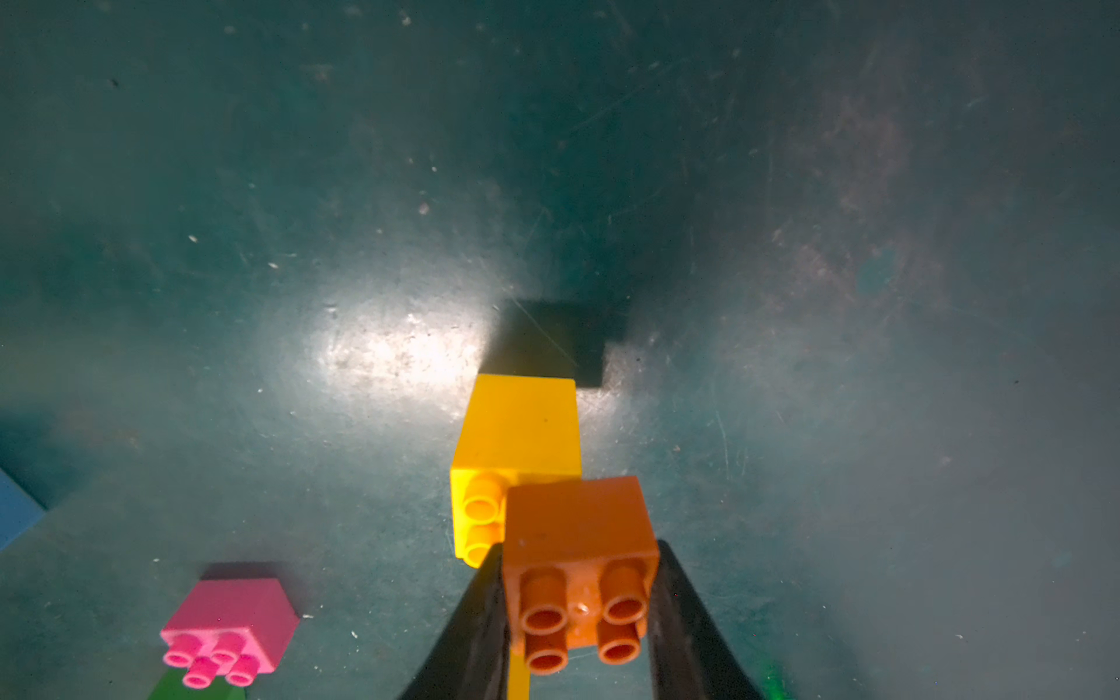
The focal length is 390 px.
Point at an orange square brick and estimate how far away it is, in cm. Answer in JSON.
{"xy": [581, 555], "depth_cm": 7.1}
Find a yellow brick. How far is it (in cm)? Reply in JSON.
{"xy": [519, 441], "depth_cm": 10.2}
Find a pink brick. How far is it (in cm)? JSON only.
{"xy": [231, 628], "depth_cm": 15.0}
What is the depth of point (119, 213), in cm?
10.1
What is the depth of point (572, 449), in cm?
10.2
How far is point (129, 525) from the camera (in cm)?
15.0
